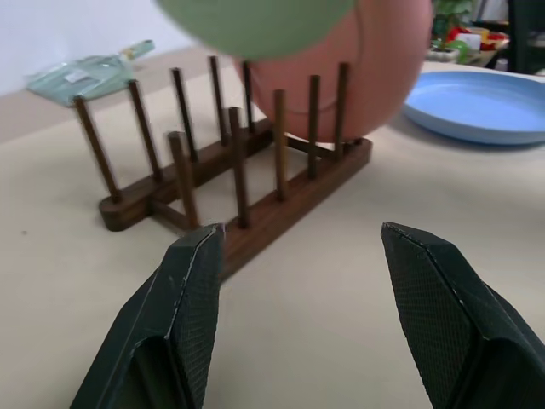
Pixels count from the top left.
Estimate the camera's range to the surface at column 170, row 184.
26.5cm

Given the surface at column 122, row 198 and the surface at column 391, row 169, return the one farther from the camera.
the surface at column 391, row 169

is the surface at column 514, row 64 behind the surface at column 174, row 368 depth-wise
yes

